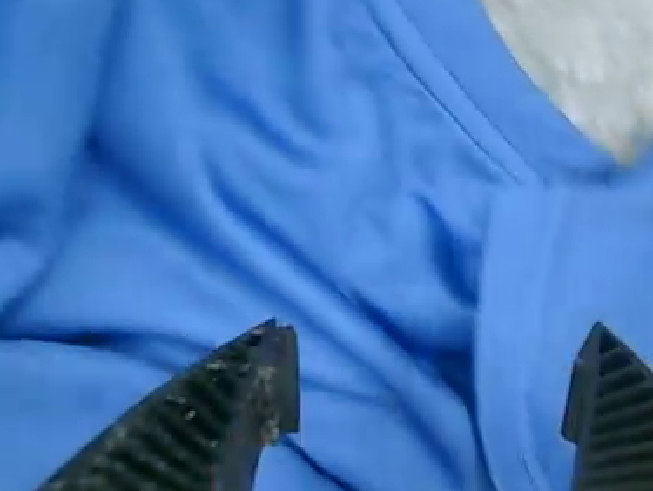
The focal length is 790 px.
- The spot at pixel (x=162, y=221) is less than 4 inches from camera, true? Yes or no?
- no
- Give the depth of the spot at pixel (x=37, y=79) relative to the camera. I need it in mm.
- about 200 millimetres
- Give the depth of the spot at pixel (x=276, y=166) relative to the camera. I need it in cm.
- about 21.1 centimetres
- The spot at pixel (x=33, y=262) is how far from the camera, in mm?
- about 214 millimetres
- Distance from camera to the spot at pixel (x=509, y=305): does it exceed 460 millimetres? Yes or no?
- no
